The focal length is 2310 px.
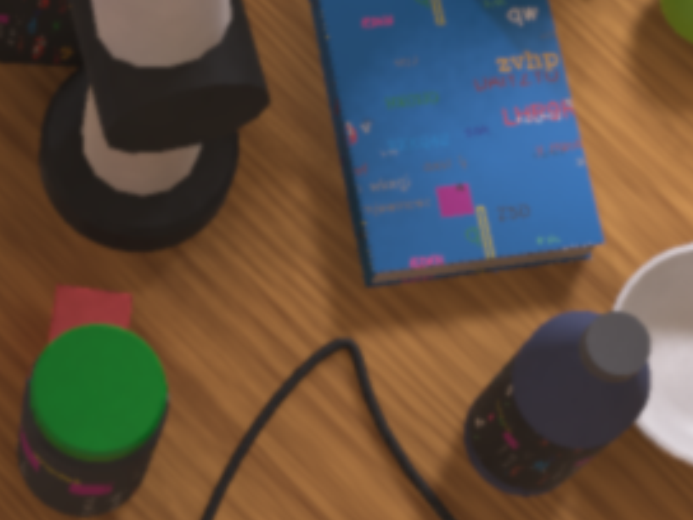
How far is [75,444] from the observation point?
1051 millimetres

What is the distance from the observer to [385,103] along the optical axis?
4.085ft

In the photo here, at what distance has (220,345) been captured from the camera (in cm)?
121.8

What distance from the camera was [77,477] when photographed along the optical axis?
1.088 meters

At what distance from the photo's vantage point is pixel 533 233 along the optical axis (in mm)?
1236

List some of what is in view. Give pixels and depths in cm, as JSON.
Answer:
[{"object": "bottle", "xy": [559, 401], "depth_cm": 108.7}]

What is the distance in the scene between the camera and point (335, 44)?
4.103 ft
